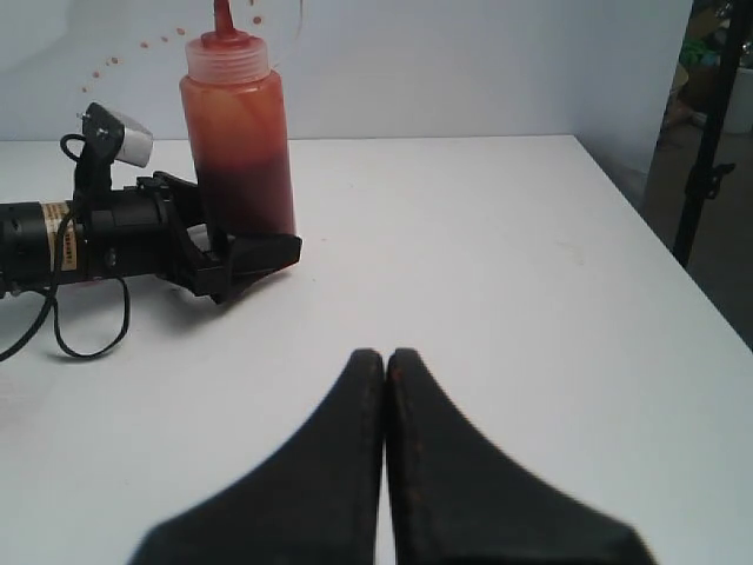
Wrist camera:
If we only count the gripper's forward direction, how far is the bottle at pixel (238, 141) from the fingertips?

Approx. 33.2 cm.

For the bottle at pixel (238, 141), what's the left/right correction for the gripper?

Maybe 9.9 cm to the left.

